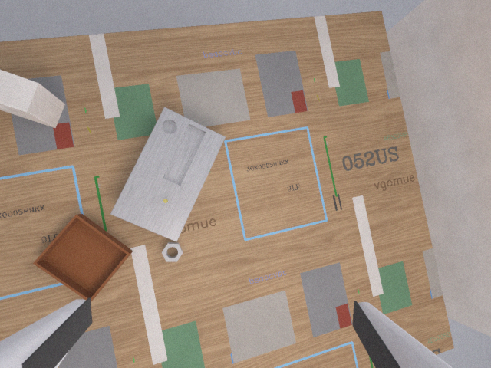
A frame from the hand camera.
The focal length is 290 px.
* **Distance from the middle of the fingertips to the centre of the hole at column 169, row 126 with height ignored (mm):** 149
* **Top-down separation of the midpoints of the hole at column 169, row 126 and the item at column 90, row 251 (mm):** 208
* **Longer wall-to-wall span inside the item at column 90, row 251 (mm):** 82
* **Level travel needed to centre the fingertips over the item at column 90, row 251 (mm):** 152
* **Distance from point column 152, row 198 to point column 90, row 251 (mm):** 122
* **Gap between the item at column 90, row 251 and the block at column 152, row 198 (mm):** 30
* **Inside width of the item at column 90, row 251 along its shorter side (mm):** 73
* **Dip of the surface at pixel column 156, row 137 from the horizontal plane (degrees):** 0
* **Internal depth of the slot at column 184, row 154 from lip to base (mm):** 7
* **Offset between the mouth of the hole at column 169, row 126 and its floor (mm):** 8
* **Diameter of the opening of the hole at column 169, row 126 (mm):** 20
